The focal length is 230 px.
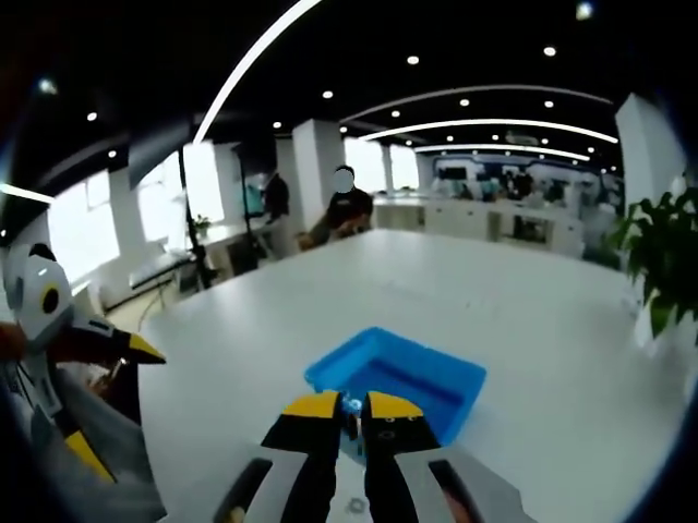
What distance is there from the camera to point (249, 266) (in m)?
2.431

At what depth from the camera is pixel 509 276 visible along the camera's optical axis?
52.9 cm

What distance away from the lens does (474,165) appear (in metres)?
4.522

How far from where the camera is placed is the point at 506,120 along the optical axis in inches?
114.18

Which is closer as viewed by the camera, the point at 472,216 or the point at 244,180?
the point at 244,180

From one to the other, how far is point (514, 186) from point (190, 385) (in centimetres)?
572.9

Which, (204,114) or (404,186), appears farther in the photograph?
(404,186)

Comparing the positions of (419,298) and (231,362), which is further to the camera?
(419,298)

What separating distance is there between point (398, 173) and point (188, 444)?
5.954m

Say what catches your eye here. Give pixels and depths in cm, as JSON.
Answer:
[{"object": "table", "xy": [376, 281], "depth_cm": 59.1}]

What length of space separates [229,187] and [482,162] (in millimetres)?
5582

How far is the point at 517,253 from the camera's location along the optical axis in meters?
0.693

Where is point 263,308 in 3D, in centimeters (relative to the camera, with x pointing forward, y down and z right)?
(51.2, 7.0, -20.8)

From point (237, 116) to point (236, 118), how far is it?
71mm

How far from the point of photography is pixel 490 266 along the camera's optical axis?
611mm

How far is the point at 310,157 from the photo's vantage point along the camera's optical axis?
354.2 cm

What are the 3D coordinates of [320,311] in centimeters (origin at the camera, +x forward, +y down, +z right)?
(48.0, 6.7, -6.7)

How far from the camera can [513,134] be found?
3.456 meters
